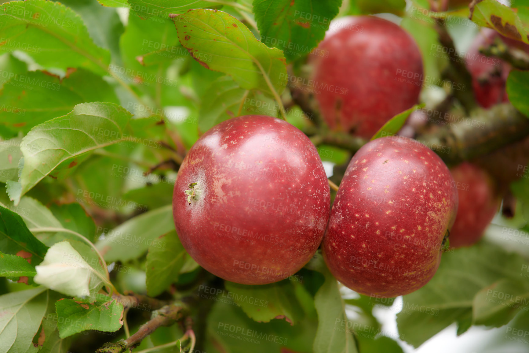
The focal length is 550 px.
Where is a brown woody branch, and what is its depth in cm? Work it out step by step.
Pixel: (147, 328)
Edge pixels: (96, 352), (185, 306)
Span in pixels = √((185 - 96)² + (352 - 306)²) = 100 px
Actual span ≈ 4.7 cm
Distance from the camera = focal length · actual span / span in pixels = 550 · 4.7 / 100 = 25.9 cm
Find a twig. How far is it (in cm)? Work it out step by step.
Pixel: (456, 69)
Edge pixels: (437, 18), (470, 111)
Span in pixels = √((470 - 437)² + (111 - 18)²) = 99 px
Actual span ≈ 6.3 cm
Distance from the camera = focal length · actual span / span in pixels = 550 · 6.3 / 99 = 35.0 cm
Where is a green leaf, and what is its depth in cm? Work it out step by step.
Pixel: (67, 143)
Edge pixels: (7, 183), (120, 107)
Span in pixels = √((120 - 7)² + (183 - 107)²) = 136 px
Actual span ≈ 6.0 cm
Distance from the camera = focal length · actual span / span in pixels = 550 · 6.0 / 136 = 24.3 cm
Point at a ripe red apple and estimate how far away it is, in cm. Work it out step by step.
Pixel: (252, 200)
Edge pixels: (244, 282), (260, 115)
Span in pixels = √((260 - 244)² + (282 - 115)²) = 168 px
Actual span ≈ 7.0 cm
Distance from the camera = focal length · actual span / span in pixels = 550 · 7.0 / 168 = 22.9 cm
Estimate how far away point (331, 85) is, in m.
0.339
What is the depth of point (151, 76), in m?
0.356
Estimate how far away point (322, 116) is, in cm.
35.2
